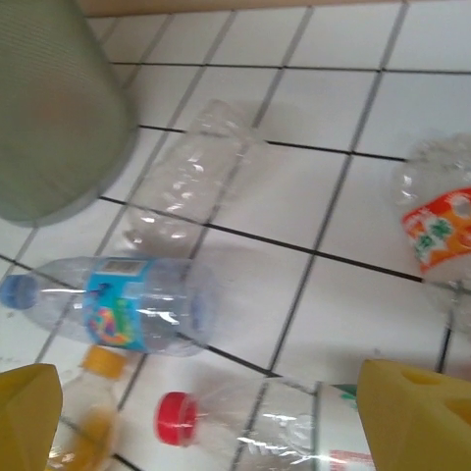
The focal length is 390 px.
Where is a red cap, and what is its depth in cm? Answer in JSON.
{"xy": [181, 417], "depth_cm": 24.1}
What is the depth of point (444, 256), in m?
0.226
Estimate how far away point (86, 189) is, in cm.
40.6
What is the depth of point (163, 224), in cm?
37.4
